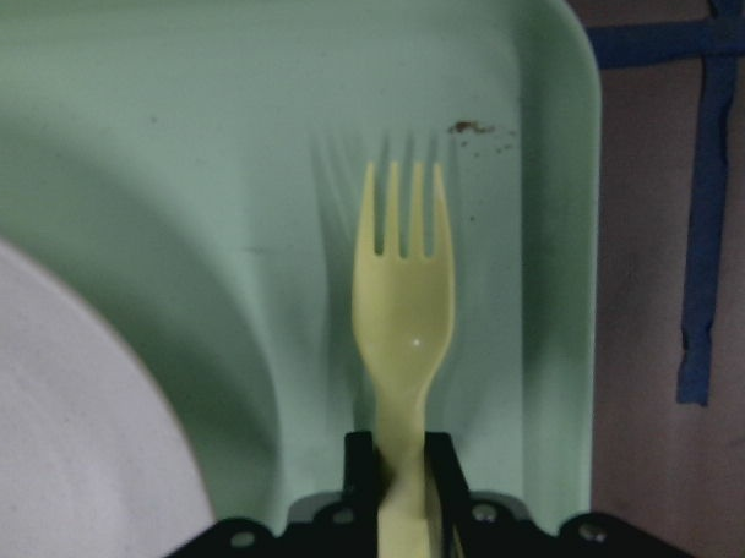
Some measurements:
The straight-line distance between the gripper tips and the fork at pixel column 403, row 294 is 5.2 centimetres.
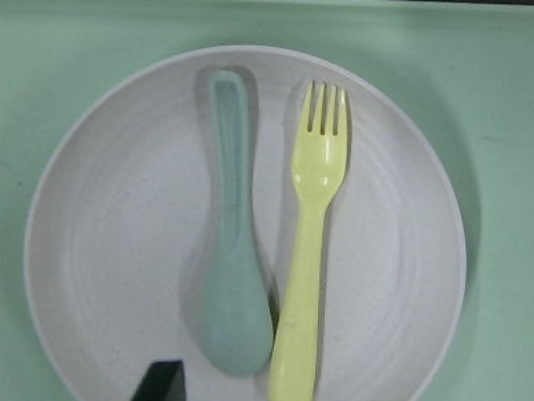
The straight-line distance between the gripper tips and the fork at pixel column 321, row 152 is 15.0 centimetres.
